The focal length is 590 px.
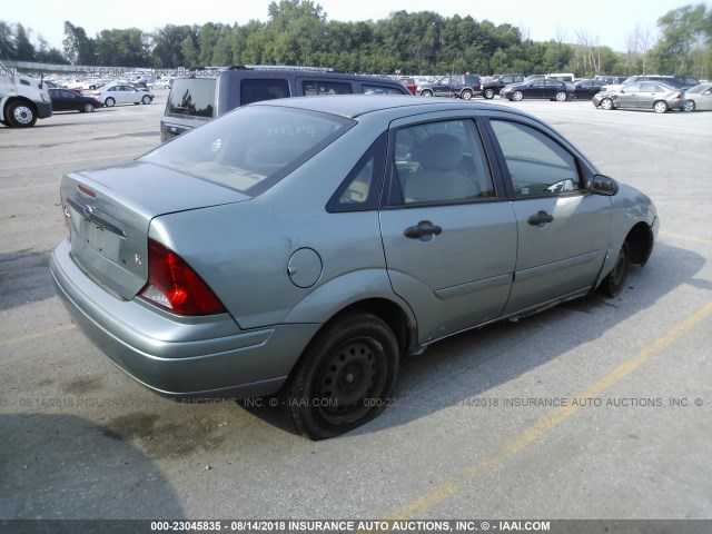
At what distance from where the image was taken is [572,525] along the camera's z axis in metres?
2.58

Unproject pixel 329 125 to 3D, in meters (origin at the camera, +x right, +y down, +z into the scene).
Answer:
(-0.15, -0.80, 3.33)

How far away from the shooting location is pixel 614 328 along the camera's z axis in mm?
4543

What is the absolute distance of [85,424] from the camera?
3.19 metres

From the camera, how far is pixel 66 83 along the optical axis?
58188mm

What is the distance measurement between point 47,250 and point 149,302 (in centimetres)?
418

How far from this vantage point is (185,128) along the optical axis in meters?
7.39

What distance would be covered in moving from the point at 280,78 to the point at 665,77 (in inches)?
1423

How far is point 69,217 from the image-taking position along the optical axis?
3406mm

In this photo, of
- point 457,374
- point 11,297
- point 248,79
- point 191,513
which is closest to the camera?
point 191,513

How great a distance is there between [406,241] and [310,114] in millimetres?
1025

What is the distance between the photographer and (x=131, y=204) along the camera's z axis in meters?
2.75

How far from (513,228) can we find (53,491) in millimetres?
2879

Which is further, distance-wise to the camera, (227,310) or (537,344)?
(537,344)

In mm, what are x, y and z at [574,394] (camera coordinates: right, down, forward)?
(1338, 779, 3617)

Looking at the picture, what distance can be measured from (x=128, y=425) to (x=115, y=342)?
2.25 ft

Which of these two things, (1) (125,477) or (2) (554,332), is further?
(2) (554,332)

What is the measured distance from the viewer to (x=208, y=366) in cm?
259

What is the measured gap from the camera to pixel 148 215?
2.62 meters

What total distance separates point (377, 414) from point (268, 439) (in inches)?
24.8

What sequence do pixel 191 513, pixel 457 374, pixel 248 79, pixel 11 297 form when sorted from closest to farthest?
1. pixel 191 513
2. pixel 457 374
3. pixel 11 297
4. pixel 248 79

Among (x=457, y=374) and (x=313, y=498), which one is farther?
(x=457, y=374)

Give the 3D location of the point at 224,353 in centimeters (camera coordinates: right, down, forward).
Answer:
(-58, 38, 261)
